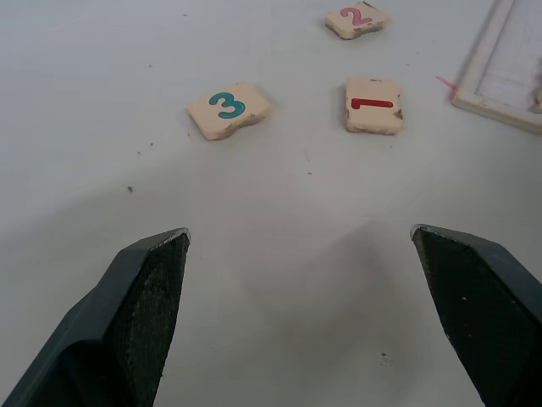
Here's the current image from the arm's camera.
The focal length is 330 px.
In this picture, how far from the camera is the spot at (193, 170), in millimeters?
The spot at (193, 170) sits about 146 mm away.

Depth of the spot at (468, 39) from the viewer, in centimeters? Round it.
Somewhere near 20 cm.

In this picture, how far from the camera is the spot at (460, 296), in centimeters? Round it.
Around 8 cm.

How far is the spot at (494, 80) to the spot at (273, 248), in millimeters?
About 155 mm.

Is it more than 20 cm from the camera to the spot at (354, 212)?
no

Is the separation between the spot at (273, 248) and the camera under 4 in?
no

